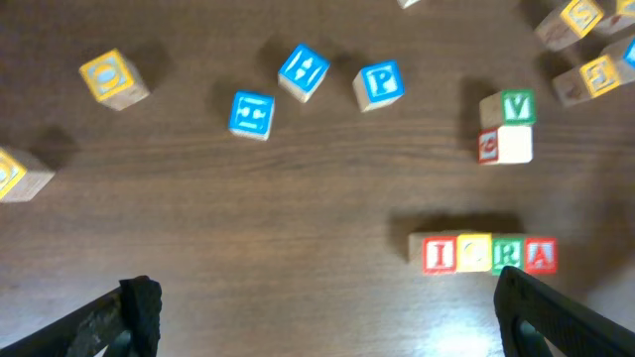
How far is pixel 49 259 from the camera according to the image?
0.26 metres

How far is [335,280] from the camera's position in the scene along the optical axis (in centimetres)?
28.8

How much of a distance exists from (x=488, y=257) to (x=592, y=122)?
0.614 feet

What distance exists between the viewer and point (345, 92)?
29.6 cm

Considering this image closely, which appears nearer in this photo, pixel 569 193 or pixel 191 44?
pixel 191 44

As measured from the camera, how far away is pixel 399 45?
0.30m

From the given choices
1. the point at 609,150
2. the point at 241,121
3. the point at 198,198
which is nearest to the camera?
the point at 241,121

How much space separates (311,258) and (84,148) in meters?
0.21

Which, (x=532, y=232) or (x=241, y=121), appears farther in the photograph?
(x=532, y=232)

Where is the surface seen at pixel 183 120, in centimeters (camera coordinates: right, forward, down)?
(-11.7, 27.9, -5.1)

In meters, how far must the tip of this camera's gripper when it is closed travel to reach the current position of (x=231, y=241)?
0.20

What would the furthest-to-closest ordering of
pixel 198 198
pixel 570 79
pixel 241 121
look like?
pixel 570 79
pixel 198 198
pixel 241 121

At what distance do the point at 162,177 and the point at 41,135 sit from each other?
0.10 m

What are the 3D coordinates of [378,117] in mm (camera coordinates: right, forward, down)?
(56, 298, -57)

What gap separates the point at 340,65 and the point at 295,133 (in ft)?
0.25

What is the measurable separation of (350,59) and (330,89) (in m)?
0.04

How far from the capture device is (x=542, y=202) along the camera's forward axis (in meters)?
0.31

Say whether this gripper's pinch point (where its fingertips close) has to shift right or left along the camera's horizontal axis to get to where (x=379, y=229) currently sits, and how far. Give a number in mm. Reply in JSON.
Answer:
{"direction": "right", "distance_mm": 57}

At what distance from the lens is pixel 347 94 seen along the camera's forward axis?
0.30 meters

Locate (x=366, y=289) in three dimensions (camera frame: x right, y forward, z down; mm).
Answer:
(44, 291, 100)

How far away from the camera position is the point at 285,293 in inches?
11.15

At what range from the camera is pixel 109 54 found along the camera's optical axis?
24.5cm

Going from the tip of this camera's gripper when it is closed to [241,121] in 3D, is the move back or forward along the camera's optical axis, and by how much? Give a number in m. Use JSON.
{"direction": "forward", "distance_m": 0.159}

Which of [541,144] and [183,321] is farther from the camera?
[541,144]

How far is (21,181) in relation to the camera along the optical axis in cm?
23.9

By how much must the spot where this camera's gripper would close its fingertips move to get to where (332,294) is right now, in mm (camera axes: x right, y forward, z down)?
(14, 192, 69)

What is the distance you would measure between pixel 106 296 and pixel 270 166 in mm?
213
